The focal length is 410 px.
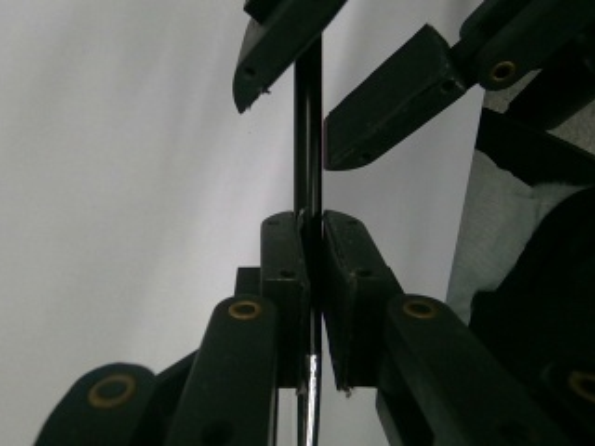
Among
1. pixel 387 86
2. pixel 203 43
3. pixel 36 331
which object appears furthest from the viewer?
pixel 203 43

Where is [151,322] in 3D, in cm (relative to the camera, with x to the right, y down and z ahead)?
(-6.2, 4.2, 16.7)

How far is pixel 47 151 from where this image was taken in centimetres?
17.2

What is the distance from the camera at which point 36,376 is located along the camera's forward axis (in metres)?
0.153

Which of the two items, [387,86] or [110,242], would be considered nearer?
[387,86]

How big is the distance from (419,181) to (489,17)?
0.113 metres

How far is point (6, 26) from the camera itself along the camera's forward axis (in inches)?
7.04

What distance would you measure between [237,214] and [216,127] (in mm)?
44

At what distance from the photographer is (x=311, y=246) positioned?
0.090 m

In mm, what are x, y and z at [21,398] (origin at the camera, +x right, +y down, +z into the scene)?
(-109, 69, 150)

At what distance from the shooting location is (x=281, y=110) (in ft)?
0.655

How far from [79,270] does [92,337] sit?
0.029 metres

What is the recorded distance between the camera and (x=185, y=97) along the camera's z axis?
19.1 cm

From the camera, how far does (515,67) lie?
0.096 m

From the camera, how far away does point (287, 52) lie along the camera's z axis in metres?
0.090

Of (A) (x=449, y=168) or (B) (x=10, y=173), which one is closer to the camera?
(B) (x=10, y=173)

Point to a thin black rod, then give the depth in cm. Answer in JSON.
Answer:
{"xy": [307, 140], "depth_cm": 9.3}

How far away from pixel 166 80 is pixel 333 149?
0.372ft
